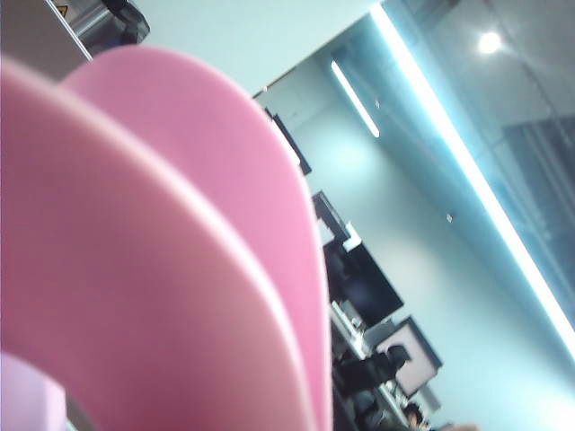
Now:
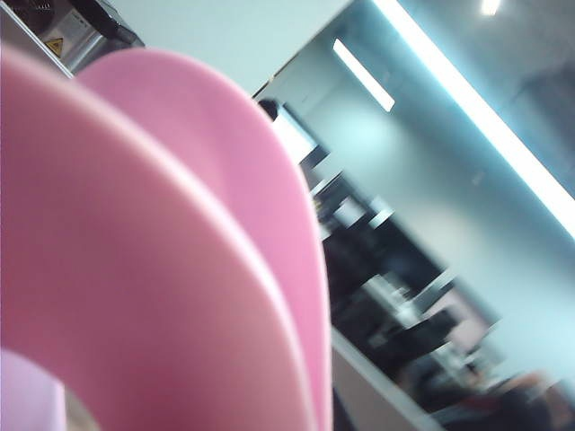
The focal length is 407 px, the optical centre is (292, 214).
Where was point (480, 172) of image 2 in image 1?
[451, 212]
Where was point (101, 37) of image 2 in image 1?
[107, 11]
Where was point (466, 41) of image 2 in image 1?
[457, 85]
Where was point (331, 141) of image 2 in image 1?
[313, 160]
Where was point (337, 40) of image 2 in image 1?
[334, 61]
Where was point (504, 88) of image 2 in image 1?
[485, 135]
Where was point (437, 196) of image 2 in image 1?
[408, 228]
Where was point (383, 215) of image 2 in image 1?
[354, 241]
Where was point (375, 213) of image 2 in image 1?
[346, 237]
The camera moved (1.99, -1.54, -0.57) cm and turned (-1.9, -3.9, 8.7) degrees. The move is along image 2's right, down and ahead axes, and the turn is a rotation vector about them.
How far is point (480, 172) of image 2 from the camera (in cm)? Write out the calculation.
Same point in image 1: (451, 212)
Lens distortion: small
Corrected for the turn = (451, 212) rotated by (1.9, 3.9, -8.7) degrees = (481, 171)
Shift in x = 481 - 480 = 1 px, too small to triangulate
Depth ≈ 487.5 cm
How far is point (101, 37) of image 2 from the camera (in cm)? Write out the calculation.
Same point in image 1: (107, 11)
Lens distortion: small
Corrected for the turn = (107, 11) rotated by (1.9, 3.9, -8.7) degrees = (108, 28)
Shift in y = 28 - 37 = -9 px, too small to triangulate
Depth ≈ 92.3 cm
